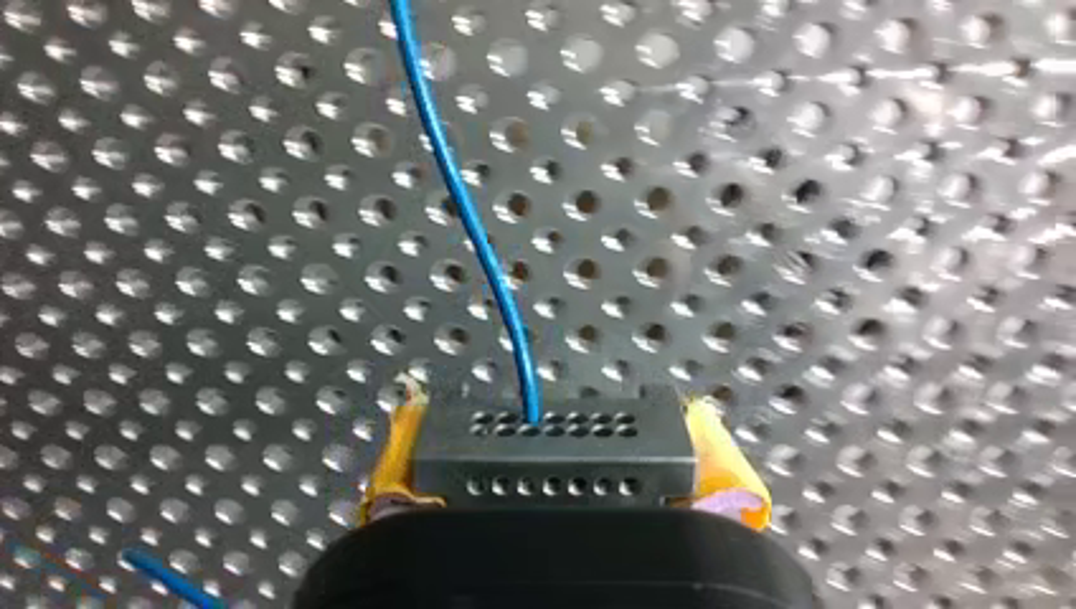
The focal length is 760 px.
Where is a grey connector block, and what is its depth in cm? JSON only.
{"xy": [607, 452], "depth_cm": 12.0}
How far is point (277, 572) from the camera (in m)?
0.265
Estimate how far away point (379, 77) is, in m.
0.213
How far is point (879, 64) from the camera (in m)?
0.198
